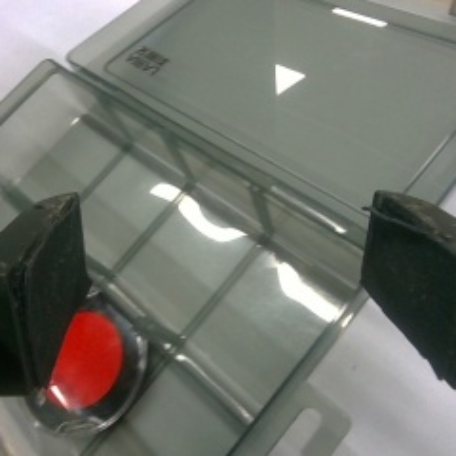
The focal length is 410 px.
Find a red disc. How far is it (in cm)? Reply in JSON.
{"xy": [88, 367], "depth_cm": 17.2}
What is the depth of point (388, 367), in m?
0.15
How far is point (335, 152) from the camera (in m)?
0.19
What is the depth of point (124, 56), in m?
0.27
